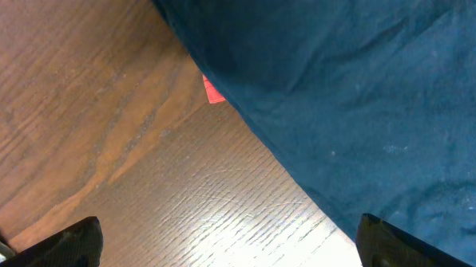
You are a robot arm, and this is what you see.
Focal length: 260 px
The lateral shift required before the jaws line up with the navy garment at 349,76 is 9.5 centimeters to the right.
To bring the jaws onto the navy garment at 349,76 vertically in the wrist view, the gripper should travel 3.5 centimeters up.
The navy garment at 349,76 lies at roughly 20.2 centimeters from the camera.
